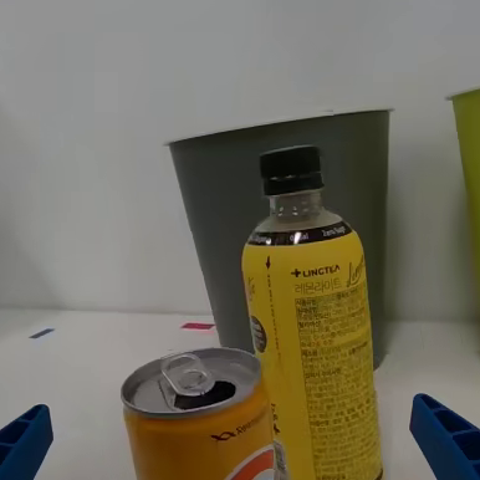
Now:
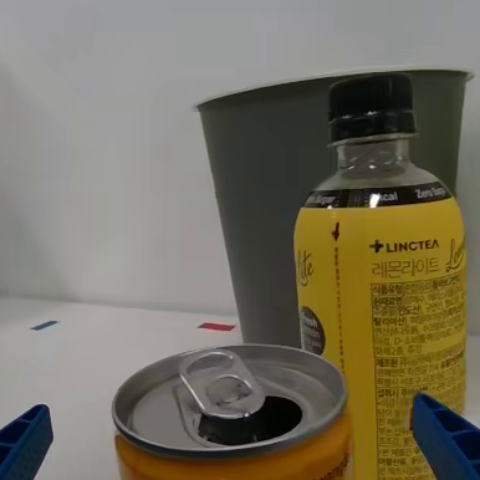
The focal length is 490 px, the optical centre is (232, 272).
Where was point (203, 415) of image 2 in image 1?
[177, 395]
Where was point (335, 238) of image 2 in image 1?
[267, 267]
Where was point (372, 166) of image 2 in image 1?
[295, 212]
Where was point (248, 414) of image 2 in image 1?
[203, 392]
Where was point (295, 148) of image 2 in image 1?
[249, 180]
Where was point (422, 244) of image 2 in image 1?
[327, 269]
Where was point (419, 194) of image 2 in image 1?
[325, 233]
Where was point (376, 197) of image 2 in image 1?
[298, 235]
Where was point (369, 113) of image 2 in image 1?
[290, 176]
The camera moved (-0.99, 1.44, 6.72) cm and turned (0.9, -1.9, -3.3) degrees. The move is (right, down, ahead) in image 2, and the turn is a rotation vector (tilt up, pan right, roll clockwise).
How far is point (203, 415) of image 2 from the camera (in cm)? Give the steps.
In image 1: (177, 395)
Lens distortion: small
Without the rotation = (177, 395) rotated by (-0.9, 1.9, 3.3) degrees = (186, 400)
Disparity in x = 186 - 203 = -17 px
Pixels from centre = 186 - 232 = -46 px
Depth = (focal length * move right - pixels from centre * move ahead) / disparity = (490 * (-0.99) - (-46) * 6.72) / (-17) = (-485.1 - (-309.12)) / (-17) = -175.98 / (-17) = 10.4 cm
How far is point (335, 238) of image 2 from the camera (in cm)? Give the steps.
In image 1: (267, 267)
Lens distortion: small
Without the rotation = (267, 267) rotated by (-0.9, 1.9, 3.3) degrees = (283, 277)
Disparity in x = 283 - 335 = -52 px
Pixels from centre = 283 - 232 = 51 px
Depth = (focal length * move right - pixels from centre * move ahead) / disparity = (490 * (-0.99) - 51 * 6.72) / (-52) = (-485.1 - 342.72) / (-52) = -827.82 / (-52) = 15.9 cm
